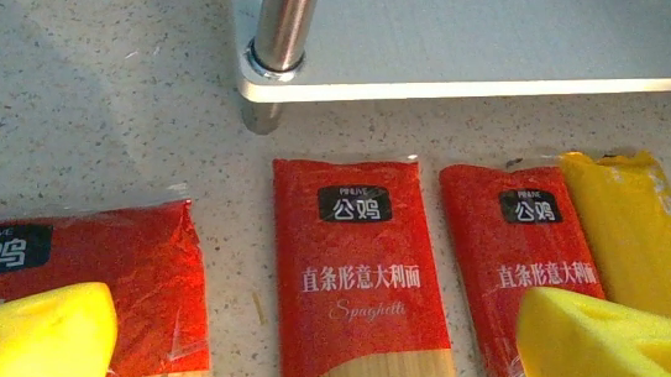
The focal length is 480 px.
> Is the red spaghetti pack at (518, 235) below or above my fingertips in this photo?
above
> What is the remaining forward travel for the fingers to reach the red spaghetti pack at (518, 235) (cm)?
14.9 centimeters
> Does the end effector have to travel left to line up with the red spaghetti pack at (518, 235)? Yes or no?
no
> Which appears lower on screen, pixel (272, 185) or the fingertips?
the fingertips
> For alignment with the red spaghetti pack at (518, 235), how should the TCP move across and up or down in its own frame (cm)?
right 11.4 centimeters, down 9.9 centimeters
